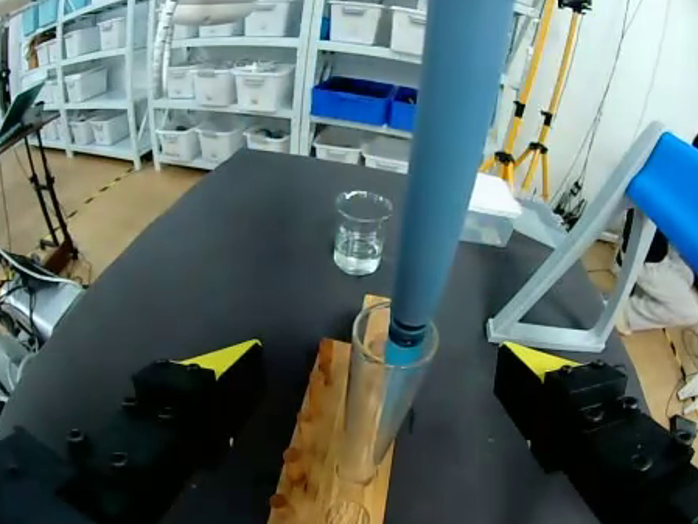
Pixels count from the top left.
[request] closer one? pixel (423, 454) / pixel (499, 299)
[reply] Pixel (423, 454)
[request] closer one? pixel (325, 33) / pixel (659, 305)
[reply] Pixel (659, 305)
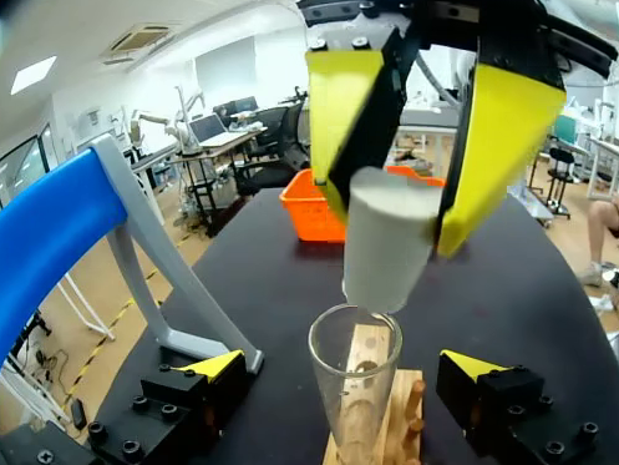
[request] closer one? pixel (183, 286) / pixel (406, 107)
[reply] Pixel (183, 286)
[request] closer one? pixel (512, 340) / pixel (163, 195)
[reply] Pixel (512, 340)
